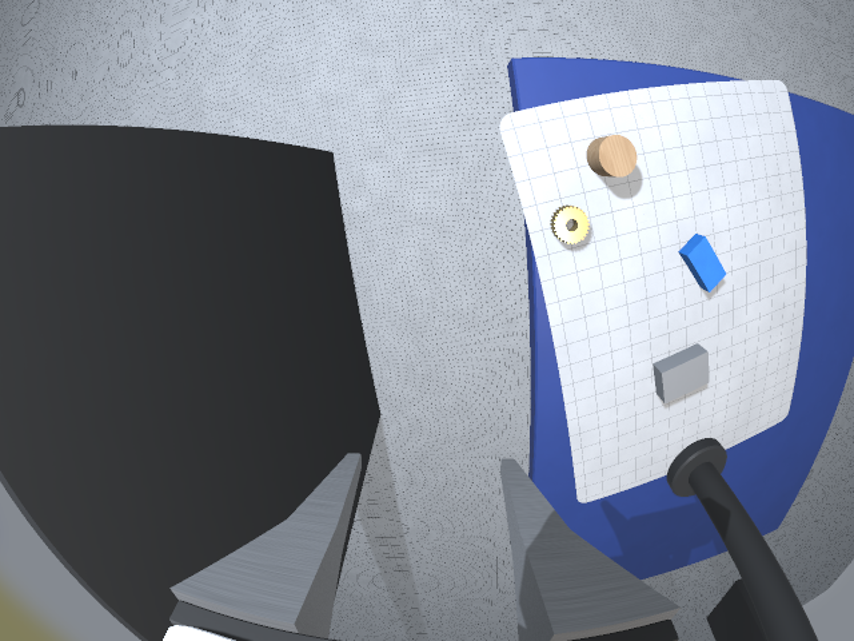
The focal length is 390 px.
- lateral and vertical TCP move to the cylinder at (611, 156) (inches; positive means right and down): +5.5, -4.6
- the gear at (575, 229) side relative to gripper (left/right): right
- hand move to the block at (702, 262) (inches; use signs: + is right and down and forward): +10.0, -1.4, +8.4
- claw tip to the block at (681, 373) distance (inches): 13.5
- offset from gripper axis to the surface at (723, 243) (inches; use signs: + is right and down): +11.6, -2.2
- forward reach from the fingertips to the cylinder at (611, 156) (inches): 7.9
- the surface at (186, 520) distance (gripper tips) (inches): 12.8
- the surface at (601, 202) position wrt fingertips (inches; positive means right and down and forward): +5.7, -3.1, +9.1
